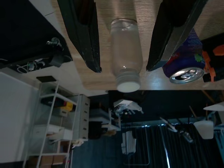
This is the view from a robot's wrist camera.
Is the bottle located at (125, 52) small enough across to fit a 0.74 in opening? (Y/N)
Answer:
N
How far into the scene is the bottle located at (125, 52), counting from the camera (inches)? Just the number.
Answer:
6.6
